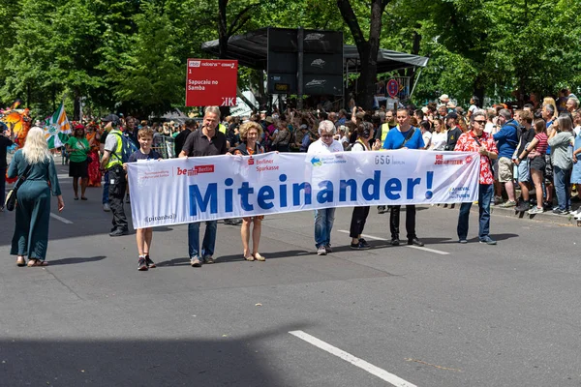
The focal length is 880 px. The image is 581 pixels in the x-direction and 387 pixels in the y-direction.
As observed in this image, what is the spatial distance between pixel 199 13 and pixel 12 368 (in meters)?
43.8

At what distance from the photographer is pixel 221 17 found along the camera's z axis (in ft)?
111

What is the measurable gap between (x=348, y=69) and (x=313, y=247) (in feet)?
78.2

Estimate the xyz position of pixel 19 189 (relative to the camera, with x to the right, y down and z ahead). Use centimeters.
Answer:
(-340, -5, 1102)

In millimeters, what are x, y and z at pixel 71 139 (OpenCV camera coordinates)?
(-5376, -1317, 21500)

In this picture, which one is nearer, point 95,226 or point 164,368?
point 164,368

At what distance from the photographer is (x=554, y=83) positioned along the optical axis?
23062mm

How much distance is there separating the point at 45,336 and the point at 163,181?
3.87 metres

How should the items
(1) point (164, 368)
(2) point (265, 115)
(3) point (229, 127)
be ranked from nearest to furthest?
(1) point (164, 368)
(3) point (229, 127)
(2) point (265, 115)

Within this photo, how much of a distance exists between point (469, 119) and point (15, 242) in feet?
40.4

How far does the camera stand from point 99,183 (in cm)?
2611

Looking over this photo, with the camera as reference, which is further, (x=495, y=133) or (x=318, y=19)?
(x=318, y=19)

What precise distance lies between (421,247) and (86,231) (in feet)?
19.0

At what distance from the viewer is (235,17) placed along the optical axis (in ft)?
134

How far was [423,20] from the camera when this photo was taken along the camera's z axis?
3462 centimetres

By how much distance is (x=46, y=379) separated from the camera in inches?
242

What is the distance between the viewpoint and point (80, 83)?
4938 cm

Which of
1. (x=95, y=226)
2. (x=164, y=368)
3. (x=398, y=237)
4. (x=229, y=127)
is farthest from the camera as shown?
(x=229, y=127)

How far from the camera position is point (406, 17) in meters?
46.2

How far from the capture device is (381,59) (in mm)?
33375

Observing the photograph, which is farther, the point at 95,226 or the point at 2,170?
the point at 2,170

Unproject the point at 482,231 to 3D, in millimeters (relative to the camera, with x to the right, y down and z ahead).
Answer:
(2820, 561, 12867)

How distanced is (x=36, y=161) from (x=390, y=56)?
23.9 metres
